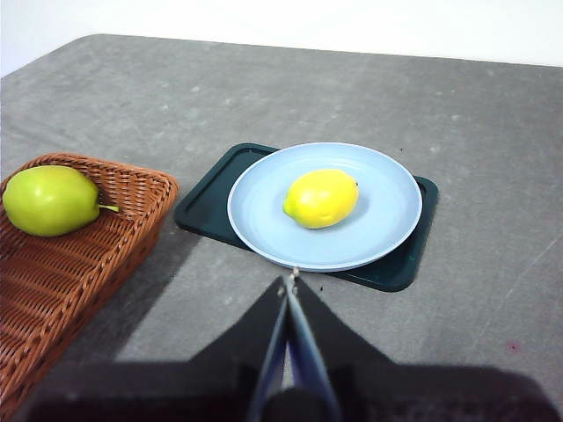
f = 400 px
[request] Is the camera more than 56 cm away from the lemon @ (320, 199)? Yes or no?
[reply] No
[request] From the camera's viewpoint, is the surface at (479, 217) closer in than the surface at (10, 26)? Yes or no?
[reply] Yes
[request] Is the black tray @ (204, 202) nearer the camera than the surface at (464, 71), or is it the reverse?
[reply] Looks like the black tray @ (204, 202).
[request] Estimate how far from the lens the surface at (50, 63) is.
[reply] 82.1 cm, roughly.
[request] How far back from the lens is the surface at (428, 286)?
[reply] 35.9 cm, roughly.
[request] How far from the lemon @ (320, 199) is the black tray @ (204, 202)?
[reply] They're about 15.5 cm apart.
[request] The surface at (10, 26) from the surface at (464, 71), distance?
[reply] Close to 108.2 cm.
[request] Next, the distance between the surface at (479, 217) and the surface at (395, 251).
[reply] ~10.6 cm
